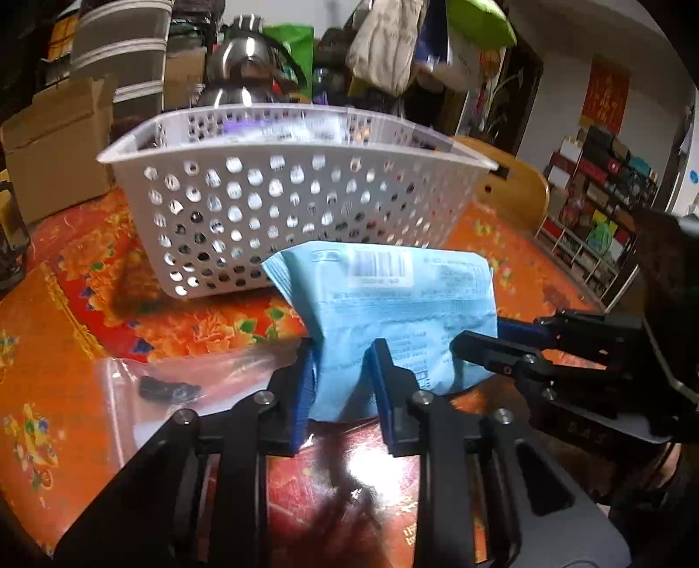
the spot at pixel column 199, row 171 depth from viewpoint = 11.5 centimetres.
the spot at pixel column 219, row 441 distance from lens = 6.2 centimetres.
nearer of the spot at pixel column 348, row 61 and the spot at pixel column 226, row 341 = The spot at pixel column 226, row 341.
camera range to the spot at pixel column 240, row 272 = 17.7 centimetres.
